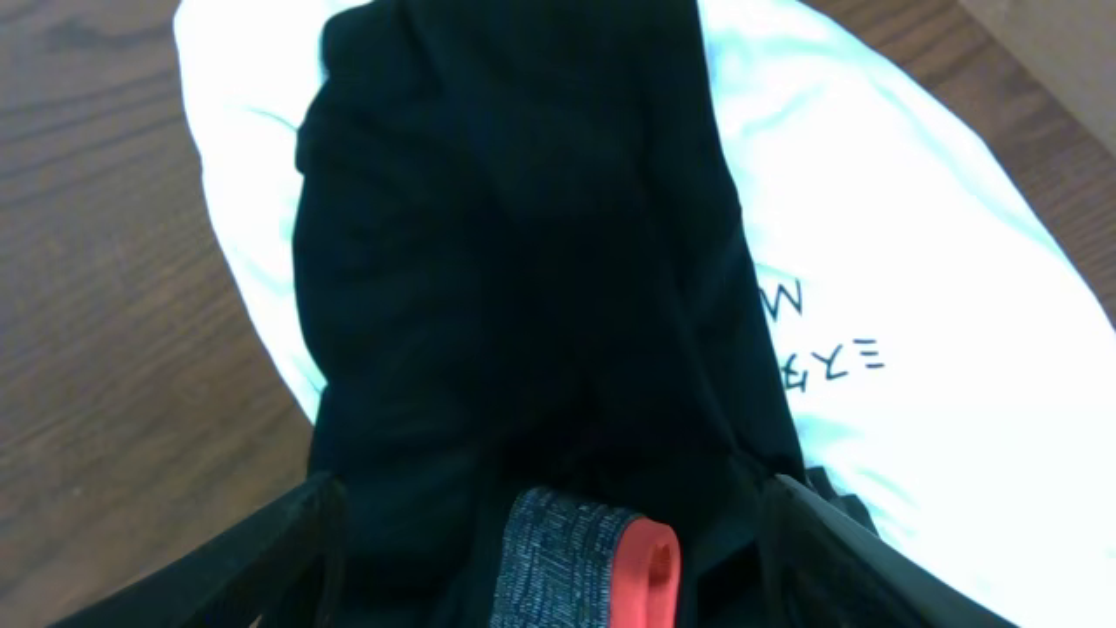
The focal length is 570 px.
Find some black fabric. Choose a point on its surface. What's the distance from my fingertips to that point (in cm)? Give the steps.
Where the fingertips would meet: at (551, 519), depth: about 9.5 cm
Black fabric: at (532, 314), depth: about 19.6 cm
Forward = object depth - fingertip depth = 19.6 - 9.5 = 10.1 cm
Right of the fingertips: about -0.7 cm
Down from the fingertips: about -3.4 cm
Straight-line distance = sqrt(forward^2 + right^2 + down^2) = sqrt(10.1^2 + (-0.7)^2 + (-3.4)^2) = 10.7 cm
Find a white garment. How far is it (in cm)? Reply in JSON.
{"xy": [944, 334], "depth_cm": 20.8}
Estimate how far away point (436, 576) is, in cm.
17.0
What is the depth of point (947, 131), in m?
0.229
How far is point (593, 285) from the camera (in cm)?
19.5
